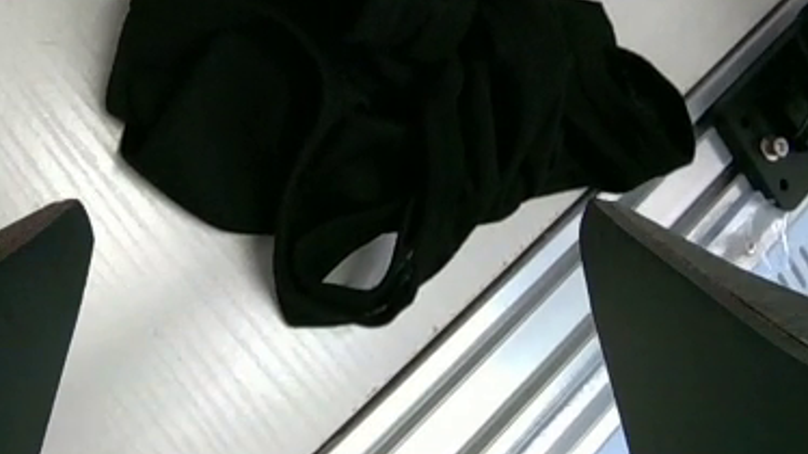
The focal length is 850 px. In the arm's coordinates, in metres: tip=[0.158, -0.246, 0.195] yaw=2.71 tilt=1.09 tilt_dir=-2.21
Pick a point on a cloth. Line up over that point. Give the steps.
Cloth: at (348, 68)
Spot straight below the gripper: (158, 239)
Offset right in the image ≈ 0.058 m
Offset up in the image ≈ 0.061 m
Image right, in the arm's axes = (cos(yaw), sin(yaw)) = (cos(2.71), sin(2.71)) = (-0.908, 0.418)
Image up, in the arm's axes = (-sin(yaw), cos(yaw)) = (-0.418, -0.908)
Move = offset right × image right + offset up × image up = 0.058 × (-0.908, 0.418) + 0.061 × (-0.418, -0.908) = (-0.078, -0.031) m
New position = tip + move = (0.158, -0.246) + (-0.078, -0.031) = (0.080, -0.277) m
Distance to move = √((-0.078)² + (-0.031)²) = 0.084 m
Lined up before moving (within 0.02 m)? 0.084 ≥ 0.02, so no
